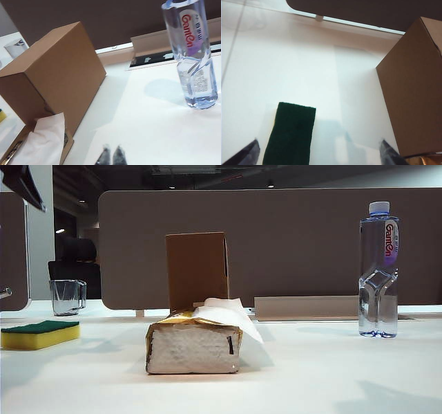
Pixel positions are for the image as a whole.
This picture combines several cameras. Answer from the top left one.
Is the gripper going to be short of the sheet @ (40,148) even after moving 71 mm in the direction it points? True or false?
True
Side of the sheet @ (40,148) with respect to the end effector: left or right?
left
